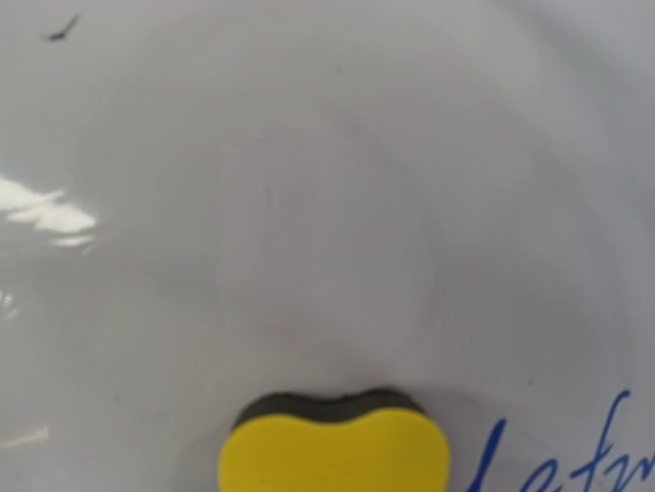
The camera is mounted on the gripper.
### Is a sponge visible?
yes

### Estimate the camera's range to pixel (425, 276). (Unit: m) Round it.
about 0.10 meters

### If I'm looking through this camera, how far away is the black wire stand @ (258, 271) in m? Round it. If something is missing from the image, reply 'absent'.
absent

